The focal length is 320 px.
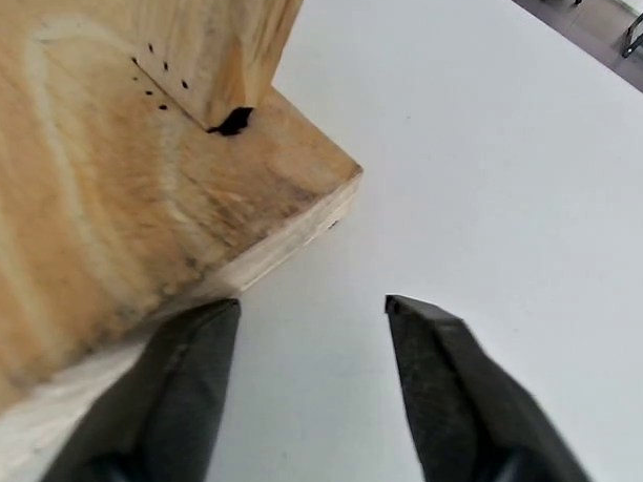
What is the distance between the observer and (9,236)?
7.6 centimetres

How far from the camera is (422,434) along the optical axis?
0.068 meters

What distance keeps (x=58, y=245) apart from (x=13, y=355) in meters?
0.026

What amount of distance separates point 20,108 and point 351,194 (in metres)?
0.102

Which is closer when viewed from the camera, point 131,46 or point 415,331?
point 415,331

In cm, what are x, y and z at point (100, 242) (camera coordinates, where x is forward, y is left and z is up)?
(7.9, 5.4, 0.0)

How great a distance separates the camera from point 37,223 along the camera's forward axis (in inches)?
3.07

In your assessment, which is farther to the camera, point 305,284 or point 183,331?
point 305,284

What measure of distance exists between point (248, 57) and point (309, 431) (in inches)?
4.33

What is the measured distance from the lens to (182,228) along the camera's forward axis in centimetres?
8.6

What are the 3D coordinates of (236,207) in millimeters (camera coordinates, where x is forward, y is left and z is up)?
(94, 25, 10)

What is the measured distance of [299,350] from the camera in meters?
0.102

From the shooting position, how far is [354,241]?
5.16 inches

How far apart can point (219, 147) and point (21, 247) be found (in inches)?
2.23

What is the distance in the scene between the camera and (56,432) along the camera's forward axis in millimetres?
78

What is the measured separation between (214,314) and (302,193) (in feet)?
0.149

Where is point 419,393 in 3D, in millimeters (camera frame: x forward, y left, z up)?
(71, -23, -36)

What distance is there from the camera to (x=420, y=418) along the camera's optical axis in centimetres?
7.0

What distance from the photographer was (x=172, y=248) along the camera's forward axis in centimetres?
8.3

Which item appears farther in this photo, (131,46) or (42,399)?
(131,46)

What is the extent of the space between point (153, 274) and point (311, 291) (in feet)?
0.177
